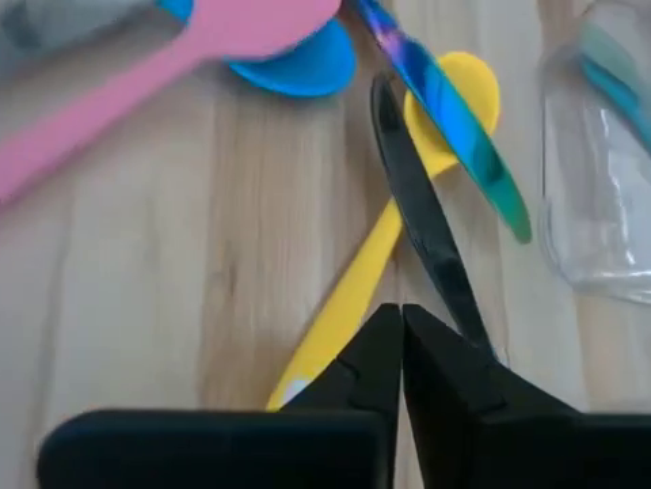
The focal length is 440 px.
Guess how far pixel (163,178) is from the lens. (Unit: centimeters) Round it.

17 centimeters

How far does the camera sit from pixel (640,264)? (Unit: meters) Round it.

0.23 meters

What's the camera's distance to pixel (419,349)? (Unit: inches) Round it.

3 inches

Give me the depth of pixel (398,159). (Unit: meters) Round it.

0.18 meters

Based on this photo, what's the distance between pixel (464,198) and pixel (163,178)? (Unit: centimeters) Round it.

13 centimeters

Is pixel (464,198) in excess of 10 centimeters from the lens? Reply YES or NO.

YES

